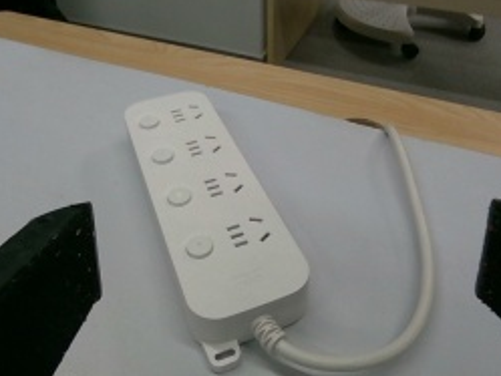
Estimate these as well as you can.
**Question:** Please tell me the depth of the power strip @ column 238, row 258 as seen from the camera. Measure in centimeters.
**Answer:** 23.3 cm

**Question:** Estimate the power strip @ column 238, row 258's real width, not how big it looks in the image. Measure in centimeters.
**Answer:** 6.4 cm

